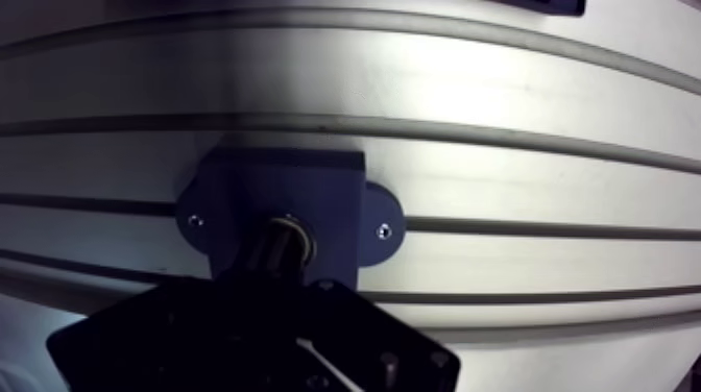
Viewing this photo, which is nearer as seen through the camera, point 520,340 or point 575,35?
point 575,35

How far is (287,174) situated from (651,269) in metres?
0.25

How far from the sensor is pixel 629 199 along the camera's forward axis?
195mm

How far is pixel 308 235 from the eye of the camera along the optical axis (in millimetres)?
178

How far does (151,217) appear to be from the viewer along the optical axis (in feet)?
0.68

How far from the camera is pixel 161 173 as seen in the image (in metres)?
0.20

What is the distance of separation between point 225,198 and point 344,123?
65mm

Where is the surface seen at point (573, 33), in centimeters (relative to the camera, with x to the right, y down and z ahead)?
(10.9, -8.4, 15.7)

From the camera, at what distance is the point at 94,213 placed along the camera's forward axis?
0.21 m

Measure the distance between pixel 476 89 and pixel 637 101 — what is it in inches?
3.86

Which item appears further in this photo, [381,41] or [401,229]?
[401,229]

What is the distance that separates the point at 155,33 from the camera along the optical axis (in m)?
0.16

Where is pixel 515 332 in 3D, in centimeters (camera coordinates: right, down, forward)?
(11.1, 8.2, 23.7)

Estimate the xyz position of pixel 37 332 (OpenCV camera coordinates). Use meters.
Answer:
(-0.258, 0.104, 0.247)

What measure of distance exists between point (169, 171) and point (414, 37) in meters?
0.14

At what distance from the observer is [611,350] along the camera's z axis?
0.777 feet

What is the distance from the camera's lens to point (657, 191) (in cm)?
19.2

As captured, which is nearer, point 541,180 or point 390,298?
point 541,180

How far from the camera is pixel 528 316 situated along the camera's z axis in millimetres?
235

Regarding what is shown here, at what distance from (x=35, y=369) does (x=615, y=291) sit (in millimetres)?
497

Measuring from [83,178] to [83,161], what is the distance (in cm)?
1.2
